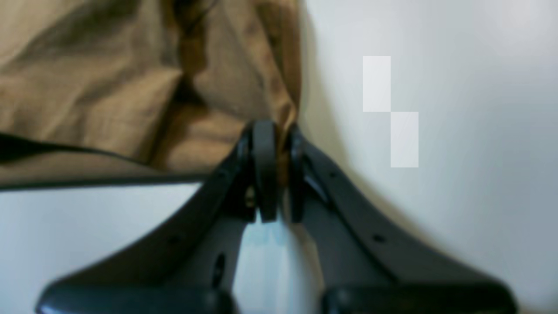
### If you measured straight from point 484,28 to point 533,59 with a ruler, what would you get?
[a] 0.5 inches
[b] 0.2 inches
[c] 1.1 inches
[c]

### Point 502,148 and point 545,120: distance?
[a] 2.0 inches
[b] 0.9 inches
[b]

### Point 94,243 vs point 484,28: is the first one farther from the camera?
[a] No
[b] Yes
[b]

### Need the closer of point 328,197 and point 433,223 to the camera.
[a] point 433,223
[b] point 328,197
[b]

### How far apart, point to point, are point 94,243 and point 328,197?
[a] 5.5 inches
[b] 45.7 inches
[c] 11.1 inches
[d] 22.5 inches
[a]

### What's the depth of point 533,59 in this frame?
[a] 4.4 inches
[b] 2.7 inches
[a]

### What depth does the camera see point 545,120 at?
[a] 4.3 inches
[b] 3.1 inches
[a]

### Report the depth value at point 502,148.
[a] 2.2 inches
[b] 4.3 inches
[b]

